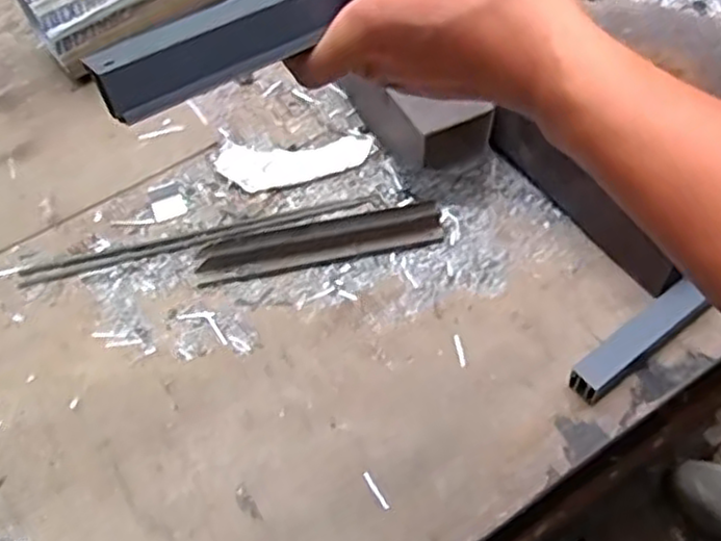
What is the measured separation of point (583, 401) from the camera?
1.950ft

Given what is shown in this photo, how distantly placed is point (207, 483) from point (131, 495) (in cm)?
5.9

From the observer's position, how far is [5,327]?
684mm

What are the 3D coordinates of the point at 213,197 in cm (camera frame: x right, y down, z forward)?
(-14.7, -7.4, 76.0)

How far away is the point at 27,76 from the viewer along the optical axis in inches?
33.68

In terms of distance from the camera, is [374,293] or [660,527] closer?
[374,293]

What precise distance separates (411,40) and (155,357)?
413 mm

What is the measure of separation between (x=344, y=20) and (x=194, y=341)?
15.02 inches

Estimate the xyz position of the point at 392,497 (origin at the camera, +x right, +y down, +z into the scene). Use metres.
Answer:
(0.025, 0.174, 0.570)

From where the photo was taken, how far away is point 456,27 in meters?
0.337

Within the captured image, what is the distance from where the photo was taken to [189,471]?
594 mm

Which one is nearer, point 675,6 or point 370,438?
point 370,438

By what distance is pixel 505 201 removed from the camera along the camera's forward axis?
2.420 feet

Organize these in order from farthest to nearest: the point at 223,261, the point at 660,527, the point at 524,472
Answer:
the point at 660,527
the point at 223,261
the point at 524,472

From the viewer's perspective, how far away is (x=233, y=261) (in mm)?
698

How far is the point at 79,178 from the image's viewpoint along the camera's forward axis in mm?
763

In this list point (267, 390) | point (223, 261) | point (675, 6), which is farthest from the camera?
point (675, 6)

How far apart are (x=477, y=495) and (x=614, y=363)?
0.149m

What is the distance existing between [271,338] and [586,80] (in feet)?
1.349

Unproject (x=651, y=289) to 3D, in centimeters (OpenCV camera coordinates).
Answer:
(25.8, 1.7, 65.2)

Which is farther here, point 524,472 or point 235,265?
point 235,265

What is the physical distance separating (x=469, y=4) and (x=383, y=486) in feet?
1.235

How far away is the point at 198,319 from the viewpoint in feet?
2.235
